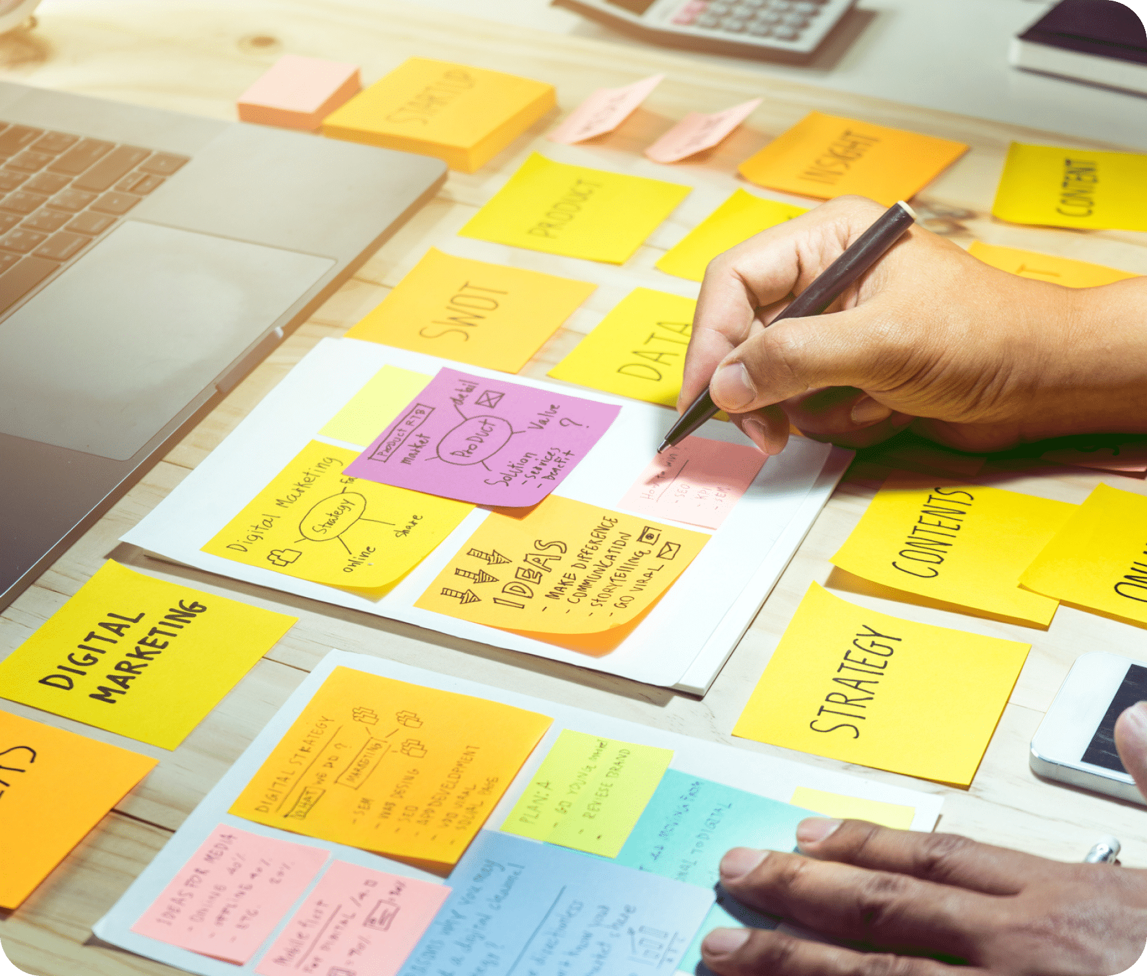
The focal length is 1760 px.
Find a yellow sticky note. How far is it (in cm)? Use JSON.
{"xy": [391, 766], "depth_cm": 47.5}
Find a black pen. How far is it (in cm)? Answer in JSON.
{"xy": [814, 301], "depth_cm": 55.5}
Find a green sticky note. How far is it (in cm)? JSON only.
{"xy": [588, 793], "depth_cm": 46.4}
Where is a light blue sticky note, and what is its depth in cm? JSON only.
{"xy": [706, 836], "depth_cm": 45.2}
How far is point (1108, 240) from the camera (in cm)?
65.2
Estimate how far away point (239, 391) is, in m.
0.61
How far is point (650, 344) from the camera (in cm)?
61.7
